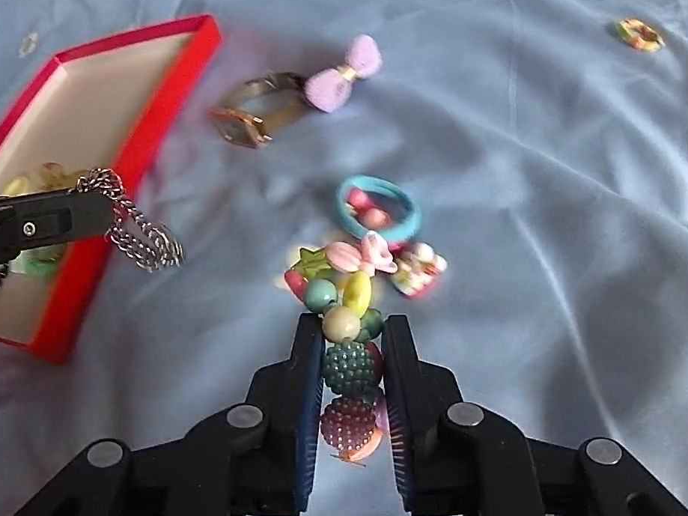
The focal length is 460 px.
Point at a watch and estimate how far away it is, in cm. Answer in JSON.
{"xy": [248, 129], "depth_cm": 26.0}
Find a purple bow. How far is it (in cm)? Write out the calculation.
Location: (328, 88)
Endpoints: (311, 103), (377, 46)
Apparent size = √((377 − 311)² + (103 − 46)²) = 87 px
Real size ≈ 5.0 cm
Distance from the camera = focal length × real size ÷ apparent size = 460 × 5.0 ÷ 87 = 26.4 cm
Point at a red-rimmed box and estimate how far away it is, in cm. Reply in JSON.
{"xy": [103, 102], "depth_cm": 35.4}
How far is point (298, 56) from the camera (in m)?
0.303
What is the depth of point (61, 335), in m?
0.199
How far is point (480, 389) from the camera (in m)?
0.142
